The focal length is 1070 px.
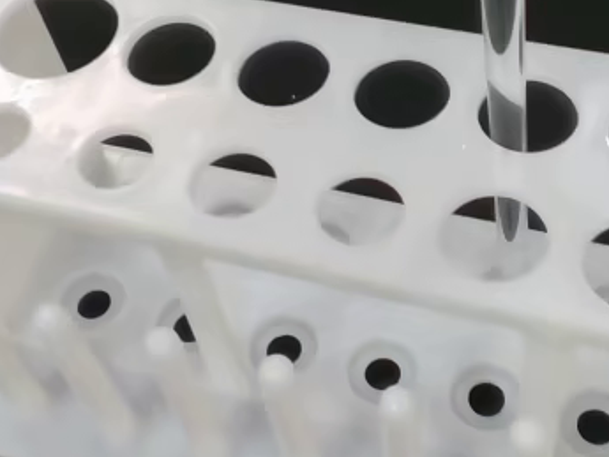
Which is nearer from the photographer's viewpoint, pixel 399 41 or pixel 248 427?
pixel 399 41

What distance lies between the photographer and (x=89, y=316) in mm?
320

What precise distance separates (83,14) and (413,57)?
0.595 feet

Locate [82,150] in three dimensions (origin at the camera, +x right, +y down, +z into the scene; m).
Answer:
(-0.050, -0.018, 0.243)

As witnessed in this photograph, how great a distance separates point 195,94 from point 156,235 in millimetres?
38

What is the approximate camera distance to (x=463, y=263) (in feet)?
0.70

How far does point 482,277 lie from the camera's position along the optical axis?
212mm

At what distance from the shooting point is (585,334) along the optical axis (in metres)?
0.20

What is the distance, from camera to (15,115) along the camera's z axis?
25.4cm

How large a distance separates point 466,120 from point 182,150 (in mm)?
63

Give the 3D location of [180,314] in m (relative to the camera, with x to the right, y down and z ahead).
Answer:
(-0.036, 0.025, 0.315)

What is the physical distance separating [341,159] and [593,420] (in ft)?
0.36

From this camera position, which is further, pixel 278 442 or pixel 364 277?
pixel 278 442

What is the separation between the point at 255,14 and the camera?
25.9cm

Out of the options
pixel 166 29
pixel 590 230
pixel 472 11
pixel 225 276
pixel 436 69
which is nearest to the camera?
pixel 590 230

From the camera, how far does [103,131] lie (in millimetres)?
245

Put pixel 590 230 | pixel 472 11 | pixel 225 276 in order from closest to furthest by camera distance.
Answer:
1. pixel 590 230
2. pixel 225 276
3. pixel 472 11

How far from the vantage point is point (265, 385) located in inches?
9.26

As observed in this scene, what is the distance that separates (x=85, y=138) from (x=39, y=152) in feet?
0.04

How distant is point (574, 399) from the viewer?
287 mm

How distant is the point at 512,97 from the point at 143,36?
0.312 feet

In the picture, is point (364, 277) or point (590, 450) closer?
point (364, 277)

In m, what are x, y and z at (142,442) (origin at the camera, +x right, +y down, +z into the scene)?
(-0.043, 0.057, 0.292)
